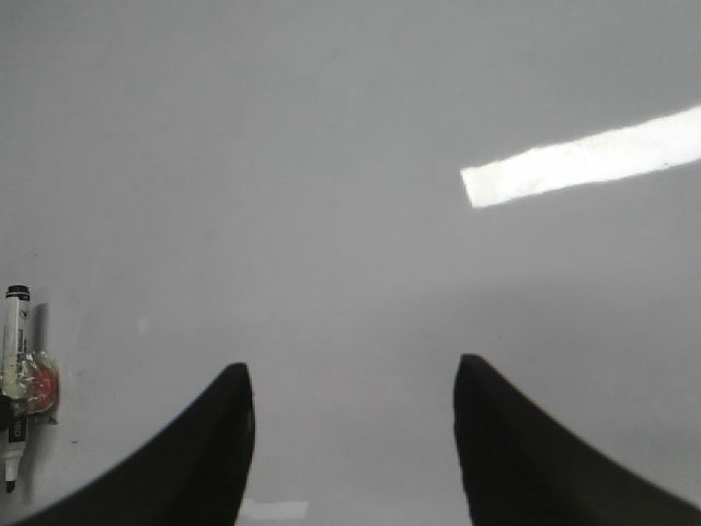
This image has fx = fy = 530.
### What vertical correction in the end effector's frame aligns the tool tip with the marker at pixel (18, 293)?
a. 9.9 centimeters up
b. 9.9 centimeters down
b

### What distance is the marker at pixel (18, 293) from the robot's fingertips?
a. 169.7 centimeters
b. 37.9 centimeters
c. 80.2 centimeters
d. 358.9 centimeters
b

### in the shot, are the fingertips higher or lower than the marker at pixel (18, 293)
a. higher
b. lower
b

